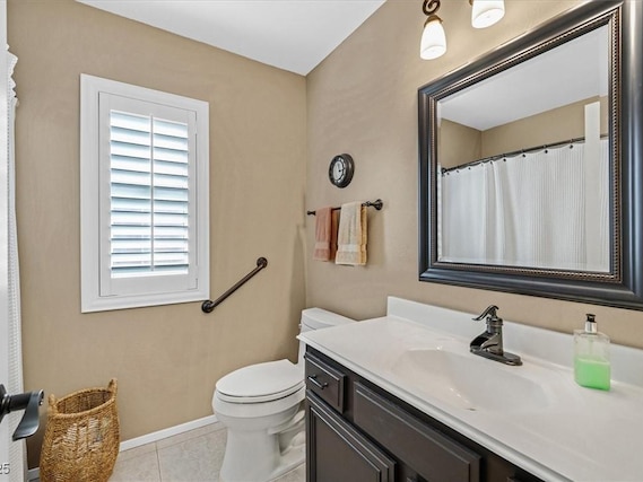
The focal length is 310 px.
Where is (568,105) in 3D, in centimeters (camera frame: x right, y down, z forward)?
(77, -42, 101)

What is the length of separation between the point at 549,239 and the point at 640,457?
0.63 metres

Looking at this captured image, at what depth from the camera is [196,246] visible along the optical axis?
199 centimetres

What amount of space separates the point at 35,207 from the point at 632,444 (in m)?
2.33

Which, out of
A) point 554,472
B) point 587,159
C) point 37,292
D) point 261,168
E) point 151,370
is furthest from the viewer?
point 261,168

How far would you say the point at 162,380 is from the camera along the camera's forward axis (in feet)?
6.20

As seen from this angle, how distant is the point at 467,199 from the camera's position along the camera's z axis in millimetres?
1313

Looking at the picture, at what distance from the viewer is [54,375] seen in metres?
1.59

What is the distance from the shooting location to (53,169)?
1584 mm

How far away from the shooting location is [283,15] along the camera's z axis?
1785mm

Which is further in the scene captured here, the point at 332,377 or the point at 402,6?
the point at 402,6

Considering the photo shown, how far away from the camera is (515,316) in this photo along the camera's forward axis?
3.72 feet

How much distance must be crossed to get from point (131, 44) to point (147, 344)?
1.80 meters

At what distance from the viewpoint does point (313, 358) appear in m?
1.24

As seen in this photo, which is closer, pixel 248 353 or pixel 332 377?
pixel 332 377

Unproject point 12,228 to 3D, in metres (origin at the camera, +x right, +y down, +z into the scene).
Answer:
(-1.34, -0.05, 1.29)

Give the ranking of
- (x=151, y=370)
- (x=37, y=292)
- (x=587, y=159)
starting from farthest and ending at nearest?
(x=151, y=370)
(x=37, y=292)
(x=587, y=159)

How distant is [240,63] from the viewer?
2161mm

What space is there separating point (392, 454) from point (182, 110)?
2087mm

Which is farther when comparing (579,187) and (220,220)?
(220,220)

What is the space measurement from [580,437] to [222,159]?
2.09 meters

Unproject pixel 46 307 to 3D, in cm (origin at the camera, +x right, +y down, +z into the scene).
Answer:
(-145, 35, 157)

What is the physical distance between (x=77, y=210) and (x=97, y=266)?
0.33 meters
